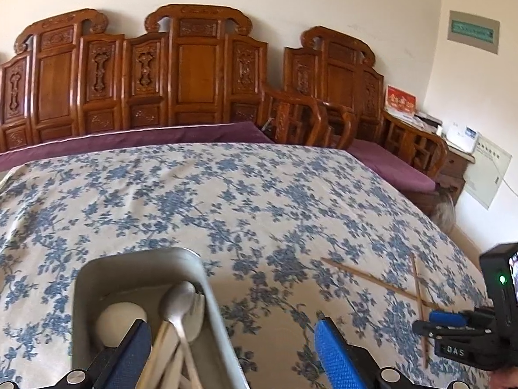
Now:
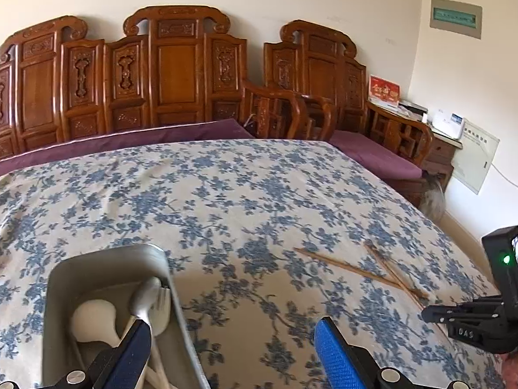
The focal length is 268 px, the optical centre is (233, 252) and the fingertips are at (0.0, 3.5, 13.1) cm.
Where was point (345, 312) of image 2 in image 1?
[371, 323]
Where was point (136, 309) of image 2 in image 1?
[168, 315]
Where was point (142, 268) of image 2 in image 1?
[174, 272]
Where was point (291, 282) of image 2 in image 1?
[320, 292]
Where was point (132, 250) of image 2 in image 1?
[164, 253]
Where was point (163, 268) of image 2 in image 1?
[198, 274]
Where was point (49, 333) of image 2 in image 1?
[76, 336]
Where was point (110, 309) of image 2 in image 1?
[140, 313]
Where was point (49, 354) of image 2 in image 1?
[75, 358]
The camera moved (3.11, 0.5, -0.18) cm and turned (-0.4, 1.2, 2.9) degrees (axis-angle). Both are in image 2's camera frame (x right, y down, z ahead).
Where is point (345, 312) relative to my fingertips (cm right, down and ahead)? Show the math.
In image 1: (371, 323)
Lens distortion: too large to triangulate
Depth ≈ 28.4 cm
Right of the camera ≈ 12.9 cm
Down from the camera ≈ 6.8 cm
Offset = (right, down, depth) − fingertips = (12.9, 6.8, 28.4) − (0.0, 3.5, 13.1) = (12.9, 3.3, 15.3) cm
Between the fingers? no
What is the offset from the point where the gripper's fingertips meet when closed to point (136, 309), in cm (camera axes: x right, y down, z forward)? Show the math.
In image 1: (168, 315)
Lens distortion: too large to triangulate
Depth ≈ 24.2 cm
Right of the camera ≈ -9.3 cm
Down from the camera ≈ 5.5 cm
Offset = (right, down, depth) − fingertips = (-9.3, 5.5, 24.2) − (0.0, 3.5, 13.1) = (-9.3, 2.0, 11.1) cm
Between the fingers? no
